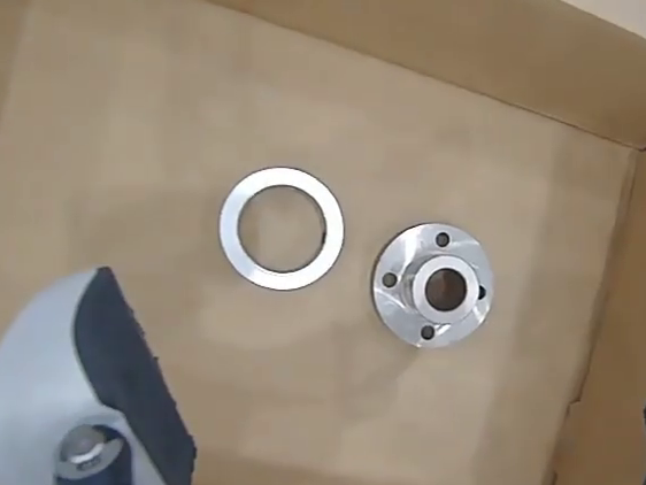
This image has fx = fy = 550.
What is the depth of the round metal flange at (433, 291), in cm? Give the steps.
Physical span ≈ 5.5 cm
Endpoints: (433, 223), (433, 347)
Span in the image = 347 - 223 = 124 px
Depth = focal length * physical span / span in the image = 550 * 5.5 / 124 = 24.4 cm
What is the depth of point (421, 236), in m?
0.241
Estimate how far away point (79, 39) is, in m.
0.209
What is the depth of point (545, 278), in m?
0.263
